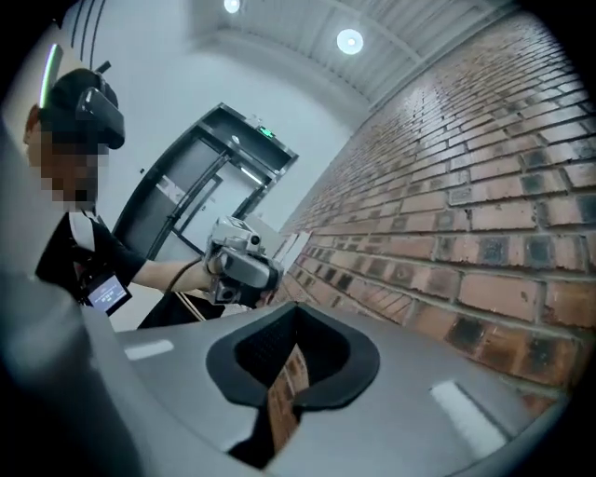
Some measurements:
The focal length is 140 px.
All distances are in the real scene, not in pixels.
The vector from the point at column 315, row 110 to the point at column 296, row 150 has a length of 1.14m.
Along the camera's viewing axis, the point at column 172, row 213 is 1.95m out.
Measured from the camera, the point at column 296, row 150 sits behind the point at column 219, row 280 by 2.16m.
